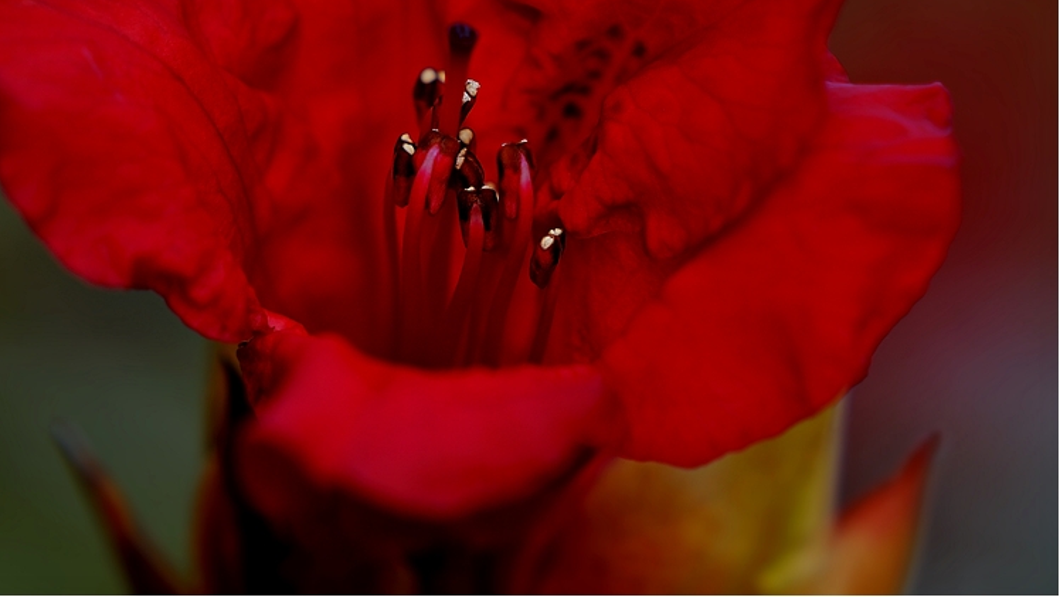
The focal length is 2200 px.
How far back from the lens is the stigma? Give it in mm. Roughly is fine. Roughly 119 mm.
